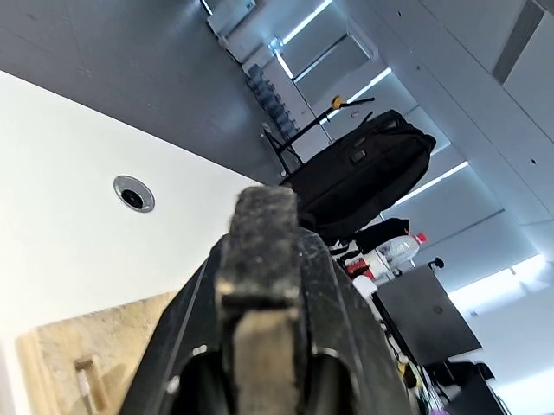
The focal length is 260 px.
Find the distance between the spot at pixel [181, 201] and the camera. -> I'd say 424 mm.
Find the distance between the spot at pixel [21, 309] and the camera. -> I'd say 189 mm.
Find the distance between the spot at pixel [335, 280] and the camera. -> I'd say 69 mm.
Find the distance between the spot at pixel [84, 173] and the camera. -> I'd say 298 mm.
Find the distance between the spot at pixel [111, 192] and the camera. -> I'd say 317 mm.
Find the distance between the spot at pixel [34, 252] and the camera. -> I'd say 216 mm.
